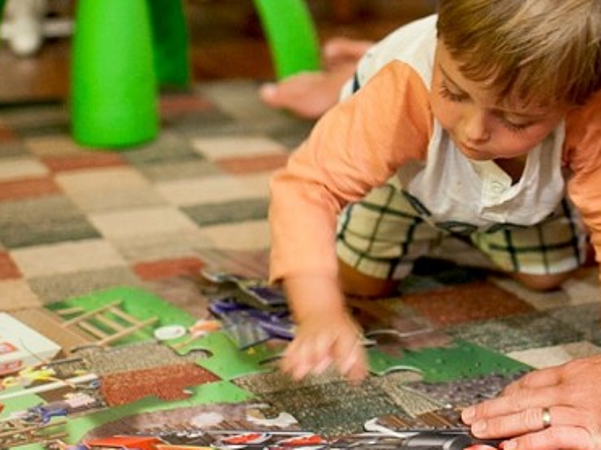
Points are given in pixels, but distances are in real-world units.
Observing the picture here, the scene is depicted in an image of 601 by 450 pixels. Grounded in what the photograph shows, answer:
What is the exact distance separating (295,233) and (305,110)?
81cm

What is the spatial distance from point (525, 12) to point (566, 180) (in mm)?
282

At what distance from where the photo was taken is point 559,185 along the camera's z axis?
1285 mm

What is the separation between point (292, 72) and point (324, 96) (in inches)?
12.4

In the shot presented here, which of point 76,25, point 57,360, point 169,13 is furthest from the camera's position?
point 169,13

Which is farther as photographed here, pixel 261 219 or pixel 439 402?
pixel 261 219

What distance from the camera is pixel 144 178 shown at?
1.95 meters

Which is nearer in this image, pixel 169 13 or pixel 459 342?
pixel 459 342

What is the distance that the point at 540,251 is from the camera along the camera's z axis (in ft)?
4.75

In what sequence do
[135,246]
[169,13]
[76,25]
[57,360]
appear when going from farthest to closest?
[169,13] > [76,25] > [135,246] > [57,360]

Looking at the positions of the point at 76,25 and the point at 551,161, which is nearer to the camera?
the point at 551,161

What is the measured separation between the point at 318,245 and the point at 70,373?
28cm

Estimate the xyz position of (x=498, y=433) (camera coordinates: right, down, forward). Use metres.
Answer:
(0.16, 0.17, 1.12)

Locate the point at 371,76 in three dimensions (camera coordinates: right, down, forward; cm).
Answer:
(7, -14, 130)

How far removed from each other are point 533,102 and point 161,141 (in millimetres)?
1127

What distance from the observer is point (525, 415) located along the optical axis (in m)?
1.11

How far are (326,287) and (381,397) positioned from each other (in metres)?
0.13

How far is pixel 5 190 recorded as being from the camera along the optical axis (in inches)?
75.2

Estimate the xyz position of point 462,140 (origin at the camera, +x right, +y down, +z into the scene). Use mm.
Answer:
(134, -71, 1144)

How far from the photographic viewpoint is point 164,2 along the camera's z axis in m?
2.45

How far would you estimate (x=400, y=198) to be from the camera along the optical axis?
1.41 metres

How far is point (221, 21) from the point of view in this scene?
325 cm

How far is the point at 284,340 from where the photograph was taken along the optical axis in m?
1.35
